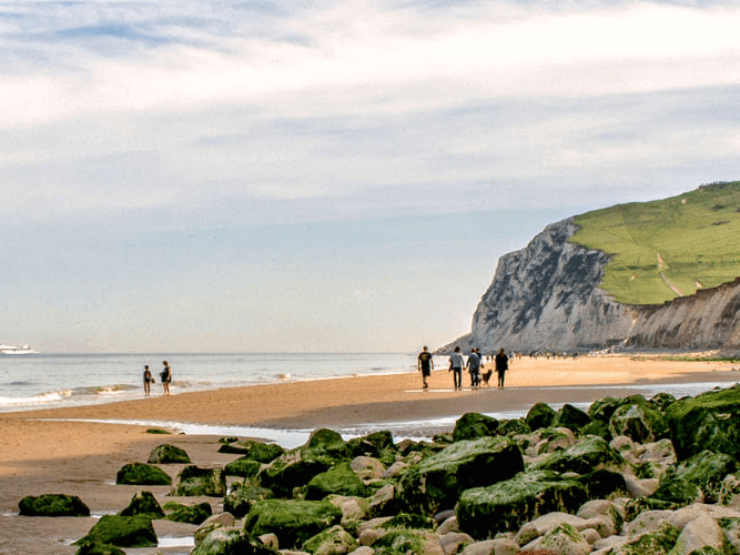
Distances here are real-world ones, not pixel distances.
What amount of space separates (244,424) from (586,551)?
17233 millimetres

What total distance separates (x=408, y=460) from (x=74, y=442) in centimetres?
846

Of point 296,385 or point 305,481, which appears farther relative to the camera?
point 296,385

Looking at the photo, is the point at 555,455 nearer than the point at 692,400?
Yes

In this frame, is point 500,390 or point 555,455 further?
point 500,390

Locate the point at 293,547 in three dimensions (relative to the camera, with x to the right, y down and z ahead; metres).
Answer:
(-0.53, 1.83, 7.79)

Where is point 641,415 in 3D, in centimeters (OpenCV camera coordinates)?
(272, 142, 1242)

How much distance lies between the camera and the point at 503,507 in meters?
7.67

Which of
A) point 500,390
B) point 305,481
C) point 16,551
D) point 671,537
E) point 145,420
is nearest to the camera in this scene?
point 671,537

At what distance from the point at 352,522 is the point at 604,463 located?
6.80 feet

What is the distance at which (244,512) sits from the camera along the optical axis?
9.62 metres

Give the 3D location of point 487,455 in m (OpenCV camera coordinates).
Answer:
(0.86, 1.35, 8.96)

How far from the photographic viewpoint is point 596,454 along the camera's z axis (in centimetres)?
916

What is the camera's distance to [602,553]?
6413mm

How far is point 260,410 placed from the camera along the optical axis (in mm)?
28325

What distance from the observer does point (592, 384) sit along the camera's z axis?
38.3 m

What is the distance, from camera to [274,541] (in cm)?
753

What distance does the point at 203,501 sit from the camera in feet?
36.4

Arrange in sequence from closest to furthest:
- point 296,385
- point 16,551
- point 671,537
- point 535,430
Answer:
point 671,537
point 16,551
point 535,430
point 296,385

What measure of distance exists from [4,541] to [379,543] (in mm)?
3309

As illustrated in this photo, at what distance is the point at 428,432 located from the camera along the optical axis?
19.3 m

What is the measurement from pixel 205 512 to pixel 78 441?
9988mm

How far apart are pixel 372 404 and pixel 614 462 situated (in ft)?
65.8
